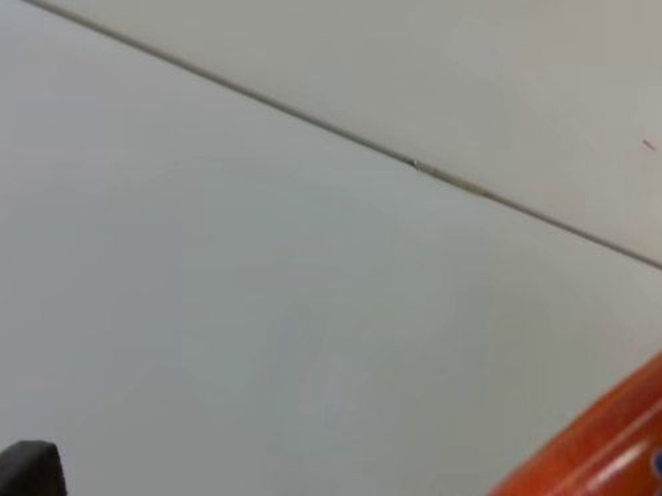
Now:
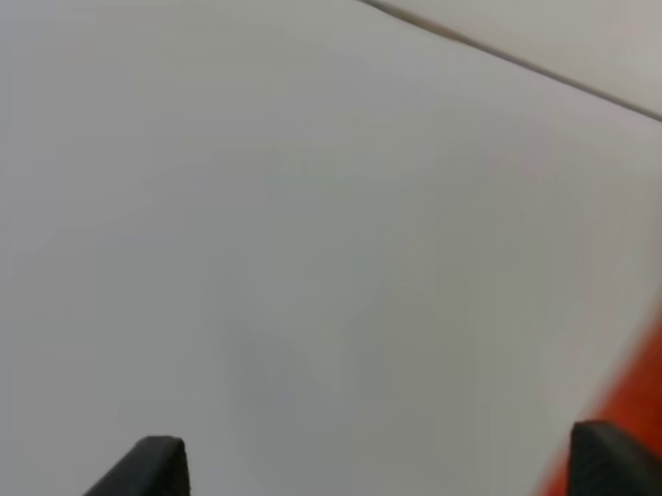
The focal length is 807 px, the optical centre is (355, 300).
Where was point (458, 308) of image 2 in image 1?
[471, 440]
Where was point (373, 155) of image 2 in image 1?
[400, 296]
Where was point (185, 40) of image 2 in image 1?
[240, 191]
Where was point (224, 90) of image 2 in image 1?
[272, 235]
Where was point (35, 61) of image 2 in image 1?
[110, 207]
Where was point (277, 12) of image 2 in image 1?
[323, 168]
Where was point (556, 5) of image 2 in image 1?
[574, 166]
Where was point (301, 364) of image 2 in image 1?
[323, 487]
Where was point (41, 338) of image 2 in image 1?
[92, 453]
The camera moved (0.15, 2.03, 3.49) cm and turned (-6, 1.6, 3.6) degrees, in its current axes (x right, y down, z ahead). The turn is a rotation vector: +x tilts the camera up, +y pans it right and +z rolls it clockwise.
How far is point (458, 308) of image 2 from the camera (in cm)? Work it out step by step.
In image 1: (471, 440)
Lens distortion: small
With the camera's turn undone = (471, 440) rotated by (6, -1.6, -3.6) degrees = (453, 347)
Disparity in y = 347 − 308 = 39 px
Pixels from centre = 347 − 300 = 47 px
Depth = (focal length × move down − pixels from centre × move ahead) ÷ disparity = (807 × 2.03 − 47 × 3.49) ÷ 39 = (1638.21 − 164.03) ÷ 39 = 1474.18 ÷ 39 = 37.8 cm
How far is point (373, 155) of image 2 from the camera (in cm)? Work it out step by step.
In image 1: (400, 296)
Lens distortion: small
With the camera's turn undone = (400, 296) rotated by (6, -1.6, -3.6) degrees = (375, 209)
Disparity in y = 209 − 155 = 54 px
Pixels from centre = 209 − 300 = -91 px
Depth = (focal length × move down − pixels from centre × move ahead) ÷ disparity = (807 × 2.03 − (-91) × 3.49) ÷ 54 = (1638.21 − (-317.59)) ÷ 54 = 1955.8 ÷ 54 = 36.2 cm
